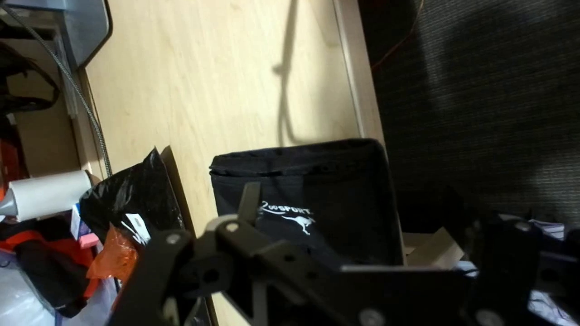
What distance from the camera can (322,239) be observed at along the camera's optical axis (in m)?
0.214

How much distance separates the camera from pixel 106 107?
0.532 m

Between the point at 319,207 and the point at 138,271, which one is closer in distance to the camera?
the point at 138,271

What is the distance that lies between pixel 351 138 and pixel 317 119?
0.031 m

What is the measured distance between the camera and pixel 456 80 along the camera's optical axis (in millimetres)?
871

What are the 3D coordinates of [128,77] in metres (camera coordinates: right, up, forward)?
(-0.221, 0.117, 0.450)

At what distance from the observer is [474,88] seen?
847 millimetres

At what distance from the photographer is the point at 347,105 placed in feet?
0.712

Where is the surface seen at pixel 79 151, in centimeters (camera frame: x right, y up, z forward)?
(-39.7, 2.2, 61.9)

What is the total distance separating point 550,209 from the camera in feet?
2.558

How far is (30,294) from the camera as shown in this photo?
0.678 metres

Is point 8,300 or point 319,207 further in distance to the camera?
point 8,300

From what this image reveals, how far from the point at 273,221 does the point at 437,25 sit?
0.856 m

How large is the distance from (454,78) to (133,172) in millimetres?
804

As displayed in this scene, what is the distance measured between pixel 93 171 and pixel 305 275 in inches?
24.67

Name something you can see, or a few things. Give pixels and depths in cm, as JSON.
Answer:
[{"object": "black cloth", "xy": [335, 198], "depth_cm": 20.1}, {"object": "desk", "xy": [203, 77], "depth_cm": 32.7}]

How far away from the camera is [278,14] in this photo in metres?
0.245

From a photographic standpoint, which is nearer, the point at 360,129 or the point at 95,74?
the point at 360,129
